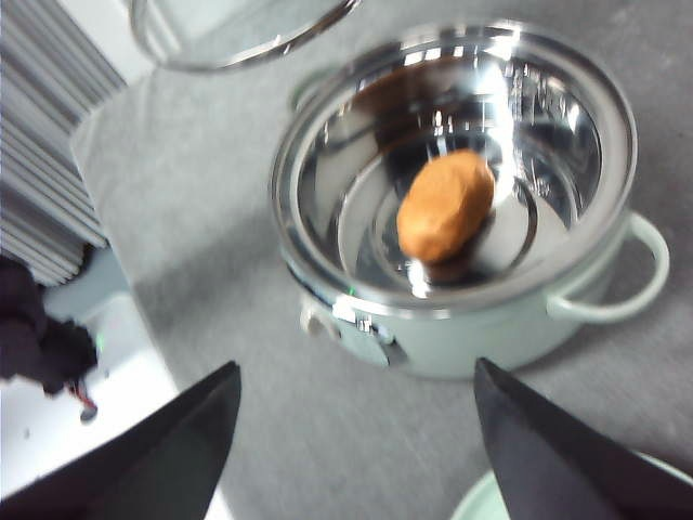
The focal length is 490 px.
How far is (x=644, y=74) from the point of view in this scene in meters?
0.47

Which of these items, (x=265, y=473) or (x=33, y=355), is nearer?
(x=265, y=473)

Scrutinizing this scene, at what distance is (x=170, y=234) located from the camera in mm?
549

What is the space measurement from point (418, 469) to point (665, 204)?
29.3 cm

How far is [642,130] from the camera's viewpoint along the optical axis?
1.460ft

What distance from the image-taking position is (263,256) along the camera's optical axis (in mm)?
497

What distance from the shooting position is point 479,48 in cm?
36.0

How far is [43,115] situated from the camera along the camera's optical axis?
1.32 meters

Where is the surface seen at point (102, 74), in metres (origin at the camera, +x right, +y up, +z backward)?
(-0.698, 0.508, -1.355)

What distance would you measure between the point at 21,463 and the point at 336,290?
0.38m

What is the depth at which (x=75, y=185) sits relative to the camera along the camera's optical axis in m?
1.49

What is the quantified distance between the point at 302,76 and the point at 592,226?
1.469 ft

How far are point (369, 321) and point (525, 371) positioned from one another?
14.7 cm

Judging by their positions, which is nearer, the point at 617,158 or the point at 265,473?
the point at 617,158

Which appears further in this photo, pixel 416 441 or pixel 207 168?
pixel 207 168

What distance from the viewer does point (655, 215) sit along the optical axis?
0.41 meters

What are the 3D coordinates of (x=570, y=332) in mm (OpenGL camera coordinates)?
(146, -50, -335)

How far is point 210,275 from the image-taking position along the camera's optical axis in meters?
0.51

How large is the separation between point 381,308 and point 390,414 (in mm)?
136

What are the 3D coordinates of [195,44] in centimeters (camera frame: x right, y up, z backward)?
(-23.3, 31.0, -71.4)

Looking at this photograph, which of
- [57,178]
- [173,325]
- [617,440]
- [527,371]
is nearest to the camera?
[617,440]

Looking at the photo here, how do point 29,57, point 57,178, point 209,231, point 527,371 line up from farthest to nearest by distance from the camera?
1. point 57,178
2. point 29,57
3. point 209,231
4. point 527,371

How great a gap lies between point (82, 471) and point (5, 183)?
1.62 metres
